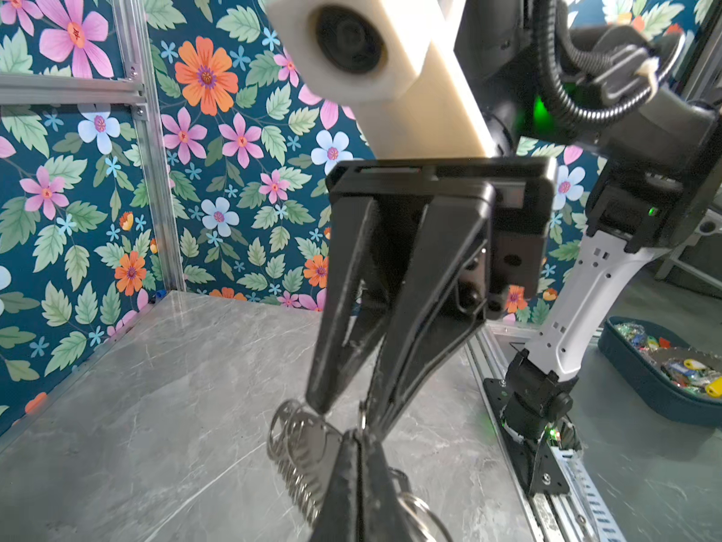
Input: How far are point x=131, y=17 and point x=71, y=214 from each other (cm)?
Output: 33.8 cm
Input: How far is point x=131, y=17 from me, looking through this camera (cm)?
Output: 53.7 cm
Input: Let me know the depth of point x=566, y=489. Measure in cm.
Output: 44.3 cm
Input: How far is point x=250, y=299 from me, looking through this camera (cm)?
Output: 81.1 cm
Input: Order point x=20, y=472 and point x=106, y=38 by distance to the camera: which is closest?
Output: point x=20, y=472
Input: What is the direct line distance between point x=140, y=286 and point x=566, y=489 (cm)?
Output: 86.9 cm
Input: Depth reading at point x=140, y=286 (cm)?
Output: 67.4 cm
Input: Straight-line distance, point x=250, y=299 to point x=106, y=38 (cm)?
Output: 54.6 cm
